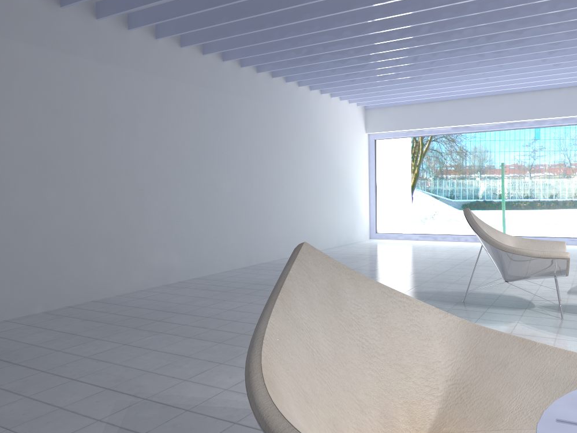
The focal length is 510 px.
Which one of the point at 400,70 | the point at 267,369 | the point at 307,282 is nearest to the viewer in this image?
the point at 267,369

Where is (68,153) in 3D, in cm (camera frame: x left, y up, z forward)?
(183, 53, 426)

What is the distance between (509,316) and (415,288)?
1151 millimetres

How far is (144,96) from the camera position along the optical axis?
16.3 feet

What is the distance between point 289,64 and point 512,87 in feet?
12.5

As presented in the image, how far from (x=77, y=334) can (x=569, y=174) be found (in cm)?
908

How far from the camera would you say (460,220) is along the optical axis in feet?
34.4

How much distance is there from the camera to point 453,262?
20.8 feet

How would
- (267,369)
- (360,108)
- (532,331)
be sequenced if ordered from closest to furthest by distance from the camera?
(267,369) → (532,331) → (360,108)

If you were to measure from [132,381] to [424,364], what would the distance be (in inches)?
63.0

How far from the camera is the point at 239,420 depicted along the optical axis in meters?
2.04

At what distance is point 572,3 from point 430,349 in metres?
4.20

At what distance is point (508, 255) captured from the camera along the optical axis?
3.59 metres

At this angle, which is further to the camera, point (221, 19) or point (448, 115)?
point (448, 115)

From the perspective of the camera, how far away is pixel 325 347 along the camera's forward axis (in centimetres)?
133

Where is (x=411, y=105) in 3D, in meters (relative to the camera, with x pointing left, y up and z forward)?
(-2.20, 1.98, 9.12)

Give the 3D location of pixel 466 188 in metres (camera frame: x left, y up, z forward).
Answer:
(-3.63, 0.57, 10.40)

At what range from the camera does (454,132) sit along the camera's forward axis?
8.88 m

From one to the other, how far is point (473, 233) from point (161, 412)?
9.30m

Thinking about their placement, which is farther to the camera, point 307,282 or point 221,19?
point 221,19

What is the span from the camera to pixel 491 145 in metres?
10.1

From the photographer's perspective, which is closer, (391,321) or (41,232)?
(391,321)

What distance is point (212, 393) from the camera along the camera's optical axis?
233 centimetres
